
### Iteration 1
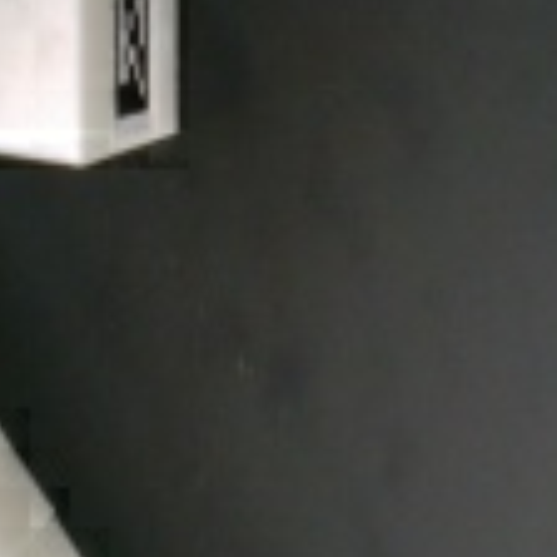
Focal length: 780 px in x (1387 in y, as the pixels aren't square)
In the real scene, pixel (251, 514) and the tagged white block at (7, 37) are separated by 110 mm, point to point.
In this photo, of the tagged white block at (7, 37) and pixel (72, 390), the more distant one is pixel (72, 390).
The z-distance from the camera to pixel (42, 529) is 263 mm.

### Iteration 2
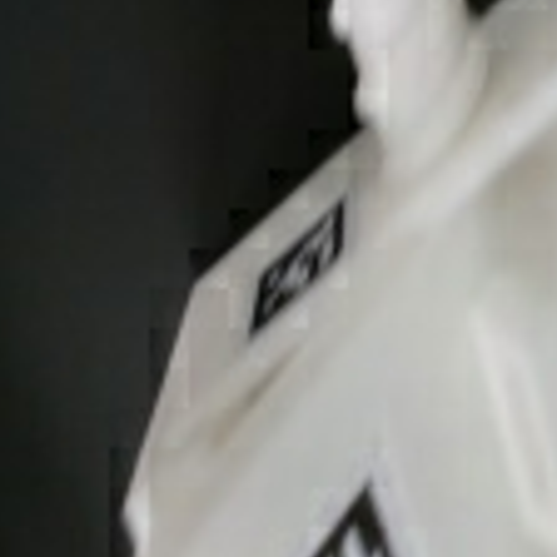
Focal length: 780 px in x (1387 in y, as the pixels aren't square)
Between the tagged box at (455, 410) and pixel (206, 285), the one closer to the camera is the tagged box at (455, 410).

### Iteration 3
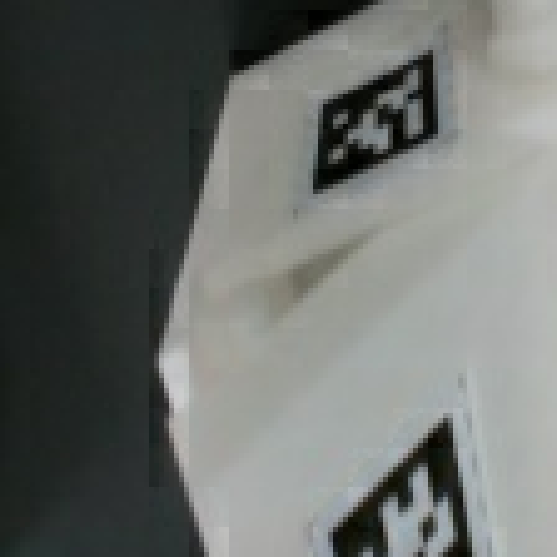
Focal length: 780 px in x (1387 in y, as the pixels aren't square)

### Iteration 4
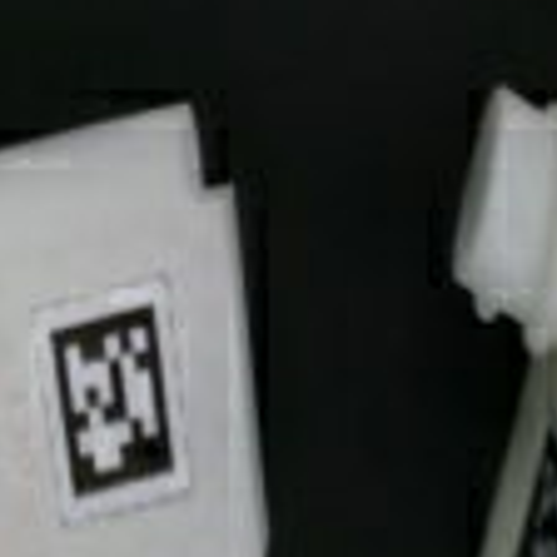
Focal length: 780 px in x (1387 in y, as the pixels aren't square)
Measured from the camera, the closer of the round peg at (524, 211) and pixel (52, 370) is the round peg at (524, 211).
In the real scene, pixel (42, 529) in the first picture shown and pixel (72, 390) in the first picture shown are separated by 26 mm, point to point.
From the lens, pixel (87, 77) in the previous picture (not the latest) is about 165 mm away.
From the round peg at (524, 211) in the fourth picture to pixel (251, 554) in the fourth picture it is 71 mm.
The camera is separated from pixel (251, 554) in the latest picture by 162 mm.
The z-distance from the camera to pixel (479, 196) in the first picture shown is 228 mm.
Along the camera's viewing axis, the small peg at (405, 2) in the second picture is 135 mm out.
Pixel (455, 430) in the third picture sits 111 mm from the camera.
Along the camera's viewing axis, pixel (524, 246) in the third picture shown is 109 mm out.
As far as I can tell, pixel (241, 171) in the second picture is 184 mm from the camera.
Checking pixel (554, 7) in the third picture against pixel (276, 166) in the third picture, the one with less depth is pixel (554, 7) in the third picture.
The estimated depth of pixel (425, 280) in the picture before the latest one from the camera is 105 mm.
